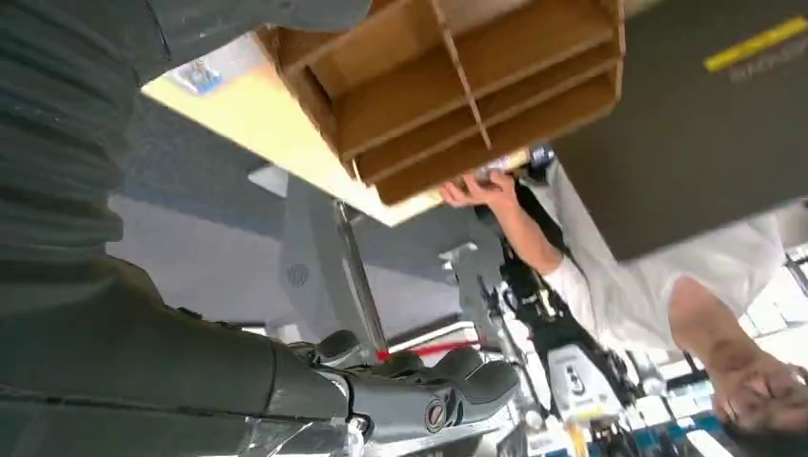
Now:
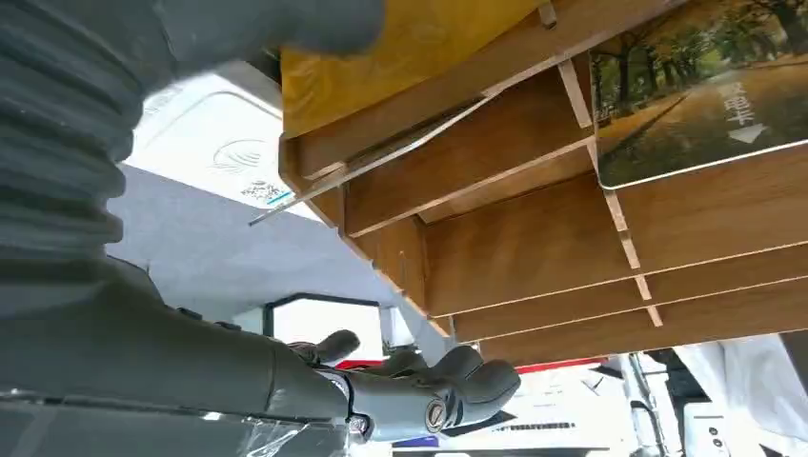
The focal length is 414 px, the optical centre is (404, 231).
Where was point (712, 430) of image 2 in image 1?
[569, 369]
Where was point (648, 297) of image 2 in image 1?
[479, 120]
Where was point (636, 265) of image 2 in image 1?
[468, 88]
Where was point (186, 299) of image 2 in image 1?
hidden
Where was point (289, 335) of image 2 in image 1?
hidden
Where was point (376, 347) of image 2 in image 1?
hidden
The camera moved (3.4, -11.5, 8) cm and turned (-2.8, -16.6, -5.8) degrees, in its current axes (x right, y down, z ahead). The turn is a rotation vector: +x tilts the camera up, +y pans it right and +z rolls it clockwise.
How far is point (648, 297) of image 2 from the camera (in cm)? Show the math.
In image 1: (479, 120)
Lens distortion: small
Corrected for the turn = (479, 120) rotated by (2.8, 16.6, 5.8) degrees = (630, 100)
Parallax in y = 100 - 297 = -197 px
Pixels from centre = 100 - 231 = -131 px
Depth = (focal length · move down - pixels from centre · move ahead) / parallax = (414 · (-11.5) - (-131) · 8) / (-197) = (-4761 - (-1048)) / (-197) = -3713 / (-197) = 18.8 cm
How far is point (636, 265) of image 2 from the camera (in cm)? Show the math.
In image 1: (468, 88)
Lens distortion: small
Corrected for the turn = (468, 88) rotated by (2.8, 16.6, 5.8) degrees = (621, 64)
Parallax in y = 64 - 265 = -201 px
Pixels from centre = 64 - 231 = -167 px
Depth = (focal length · move down - pixels from centre · move ahead) / parallax = (414 · (-11.5) - (-167) · 8) / (-201) = (-4761 - (-1336)) / (-201) = -3425 / (-201) = 17.0 cm
